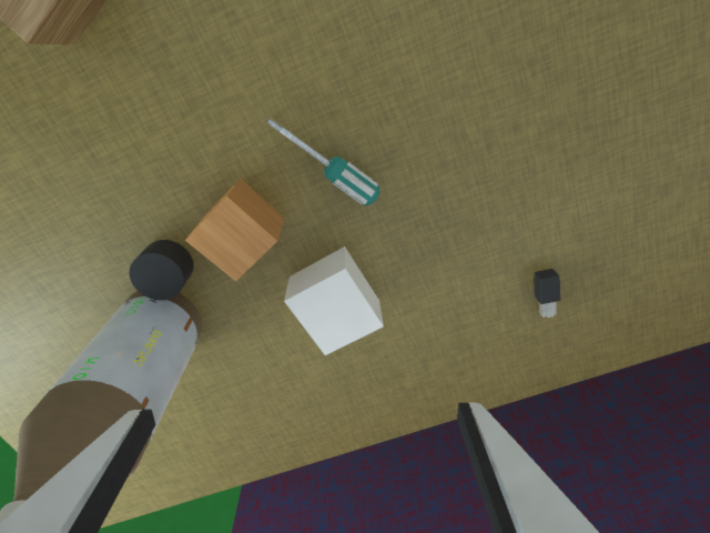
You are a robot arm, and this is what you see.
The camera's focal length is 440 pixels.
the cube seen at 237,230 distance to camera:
29.0 centimetres
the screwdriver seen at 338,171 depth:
30.1 centimetres
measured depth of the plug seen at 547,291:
35.3 centimetres
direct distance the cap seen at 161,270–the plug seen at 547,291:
29.7 centimetres
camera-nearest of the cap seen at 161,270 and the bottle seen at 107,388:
The bottle
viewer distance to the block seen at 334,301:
32.2 centimetres
